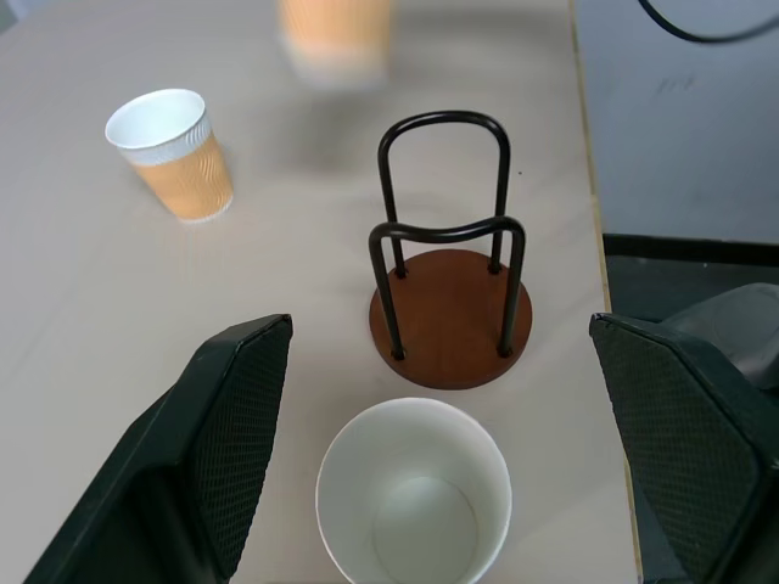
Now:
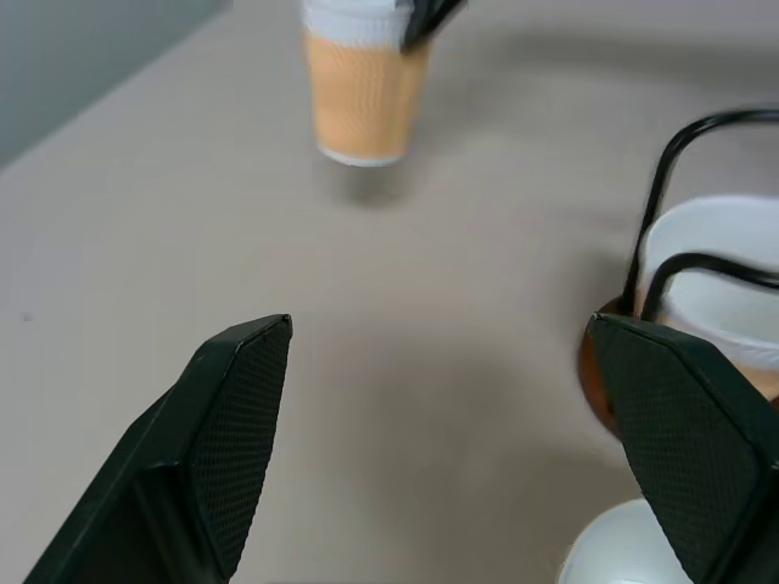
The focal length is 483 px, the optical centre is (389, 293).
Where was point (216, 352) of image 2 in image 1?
on the gripper
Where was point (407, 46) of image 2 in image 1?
moved
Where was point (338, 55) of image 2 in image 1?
moved
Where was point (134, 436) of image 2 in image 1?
on the gripper
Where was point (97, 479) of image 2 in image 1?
on the gripper
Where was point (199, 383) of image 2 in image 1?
on the gripper
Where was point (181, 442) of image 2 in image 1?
on the gripper
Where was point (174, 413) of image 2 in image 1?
on the gripper
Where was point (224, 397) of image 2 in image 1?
on the gripper
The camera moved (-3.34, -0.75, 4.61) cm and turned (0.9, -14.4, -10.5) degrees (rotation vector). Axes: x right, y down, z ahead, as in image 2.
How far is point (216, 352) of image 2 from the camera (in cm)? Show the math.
In image 1: it moves with the camera, so can't triangulate
Estimated depth ~ 7.6 cm
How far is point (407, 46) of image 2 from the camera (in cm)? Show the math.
In image 1: it moved, so can't triangulate
Estimated depth ~ 24.3 cm
